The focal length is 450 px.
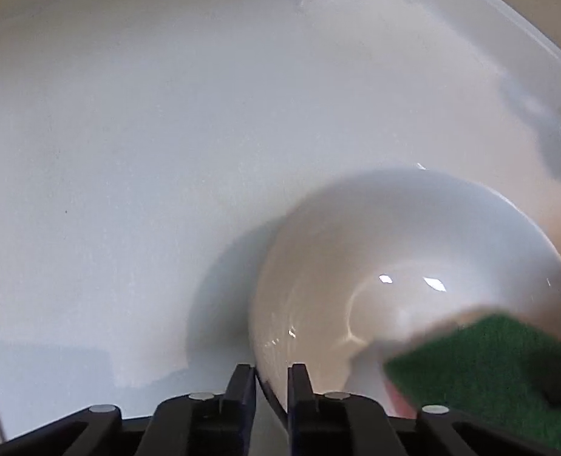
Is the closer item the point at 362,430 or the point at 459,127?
the point at 362,430

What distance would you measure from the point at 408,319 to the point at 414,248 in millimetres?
33

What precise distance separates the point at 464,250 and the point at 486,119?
205 millimetres

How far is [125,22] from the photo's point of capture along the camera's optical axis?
0.374m

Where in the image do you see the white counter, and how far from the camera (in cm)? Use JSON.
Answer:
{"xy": [130, 190], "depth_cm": 27.4}

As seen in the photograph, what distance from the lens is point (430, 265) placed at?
0.654 ft

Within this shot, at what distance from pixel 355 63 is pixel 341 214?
22.5cm

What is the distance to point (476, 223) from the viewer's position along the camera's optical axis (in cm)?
18.6

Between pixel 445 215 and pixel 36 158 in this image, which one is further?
pixel 36 158

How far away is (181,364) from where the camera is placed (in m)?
0.220

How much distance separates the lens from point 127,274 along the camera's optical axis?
244 millimetres

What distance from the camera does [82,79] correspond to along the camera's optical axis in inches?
12.96

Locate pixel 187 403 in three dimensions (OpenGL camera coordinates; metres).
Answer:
(-0.021, -0.038, -0.093)

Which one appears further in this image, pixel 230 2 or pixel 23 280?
pixel 230 2

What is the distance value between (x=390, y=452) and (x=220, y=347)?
0.164 metres

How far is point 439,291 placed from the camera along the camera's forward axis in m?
0.200

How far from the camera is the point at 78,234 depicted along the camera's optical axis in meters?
0.254

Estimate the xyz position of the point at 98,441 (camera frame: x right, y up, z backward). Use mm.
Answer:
(-34, -39, -73)

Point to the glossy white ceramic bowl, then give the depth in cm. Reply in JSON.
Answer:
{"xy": [416, 288], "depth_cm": 20.0}
